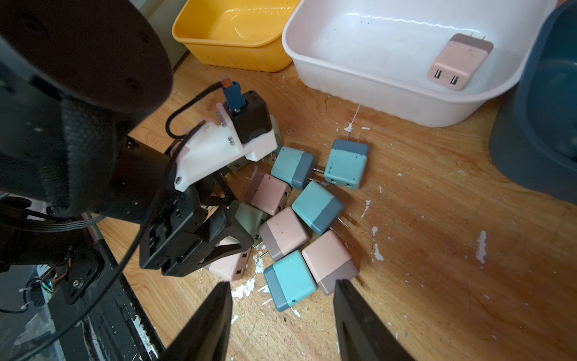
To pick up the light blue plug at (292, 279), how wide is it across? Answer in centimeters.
4.4 centimeters
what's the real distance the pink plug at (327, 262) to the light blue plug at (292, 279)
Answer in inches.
1.5 inches
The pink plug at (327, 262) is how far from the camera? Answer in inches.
7.8 inches
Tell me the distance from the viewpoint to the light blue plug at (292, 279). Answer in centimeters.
20.4 centimeters
